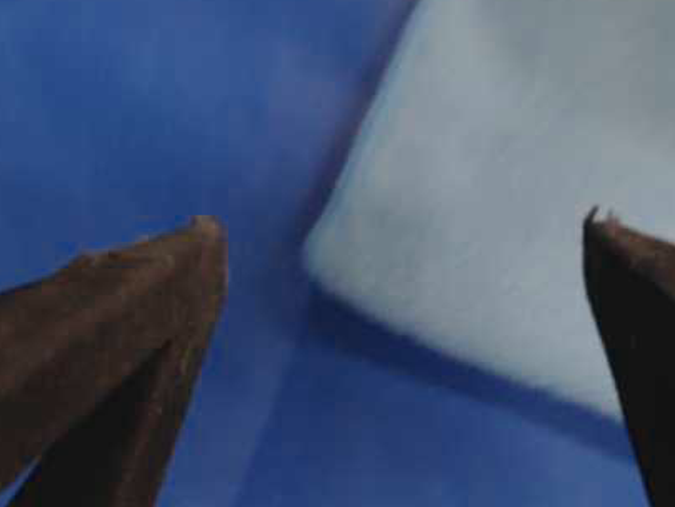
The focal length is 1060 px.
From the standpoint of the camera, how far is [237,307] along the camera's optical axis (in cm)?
22.1

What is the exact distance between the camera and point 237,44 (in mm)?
243

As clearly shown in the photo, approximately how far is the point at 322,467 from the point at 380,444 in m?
0.012

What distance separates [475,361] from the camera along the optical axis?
0.686ft

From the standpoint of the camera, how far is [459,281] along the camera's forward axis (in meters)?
0.215

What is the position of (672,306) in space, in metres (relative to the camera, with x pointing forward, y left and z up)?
(0.111, -0.035, -0.006)

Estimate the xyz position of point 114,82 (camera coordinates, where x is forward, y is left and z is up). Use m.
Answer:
(0.244, 0.051, 0.039)

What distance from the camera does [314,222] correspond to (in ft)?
0.738

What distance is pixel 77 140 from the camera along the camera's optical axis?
240mm

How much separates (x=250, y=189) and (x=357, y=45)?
41mm

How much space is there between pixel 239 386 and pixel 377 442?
3.0 cm

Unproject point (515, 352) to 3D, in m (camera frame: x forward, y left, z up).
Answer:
(0.208, -0.035, -0.020)

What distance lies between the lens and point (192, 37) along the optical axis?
24.5 cm

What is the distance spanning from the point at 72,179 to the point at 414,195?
76 mm

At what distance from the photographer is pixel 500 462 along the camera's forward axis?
0.202 meters

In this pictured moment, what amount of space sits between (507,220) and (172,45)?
0.088 meters

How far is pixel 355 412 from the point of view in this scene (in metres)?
0.210

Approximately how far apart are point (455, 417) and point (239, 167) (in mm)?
72
